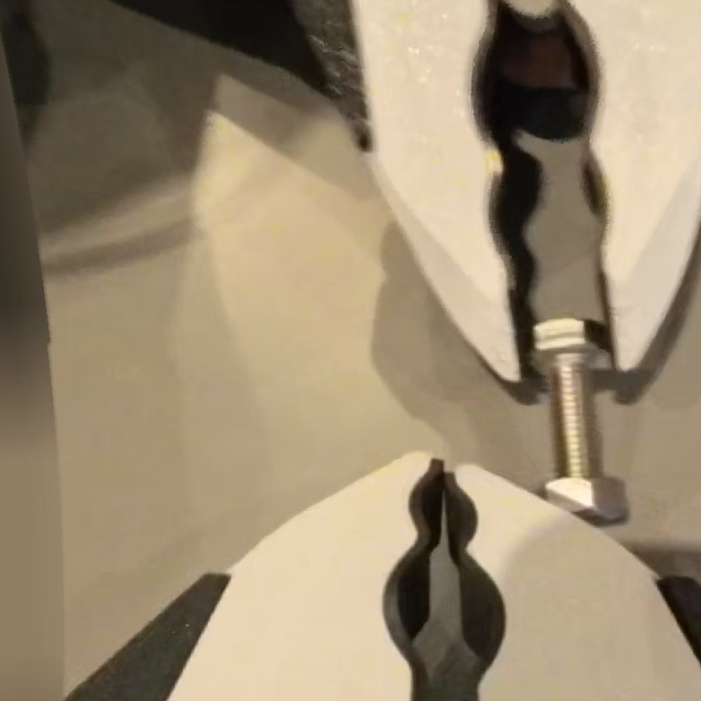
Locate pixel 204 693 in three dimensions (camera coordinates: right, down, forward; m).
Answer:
(-0.016, 0.037, 0.074)

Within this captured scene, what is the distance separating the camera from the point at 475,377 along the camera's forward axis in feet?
0.600

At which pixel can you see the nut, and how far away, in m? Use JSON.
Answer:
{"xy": [565, 338], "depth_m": 0.148}

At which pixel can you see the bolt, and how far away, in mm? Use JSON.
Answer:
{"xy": [575, 424], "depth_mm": 144}

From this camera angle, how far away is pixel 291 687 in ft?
0.240

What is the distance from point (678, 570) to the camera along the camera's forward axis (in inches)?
5.67

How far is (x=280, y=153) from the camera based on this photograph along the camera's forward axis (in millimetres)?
241

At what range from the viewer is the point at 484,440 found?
0.172 metres

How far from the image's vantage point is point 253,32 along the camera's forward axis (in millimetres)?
276

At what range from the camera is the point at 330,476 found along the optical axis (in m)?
0.172

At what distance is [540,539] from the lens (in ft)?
0.315
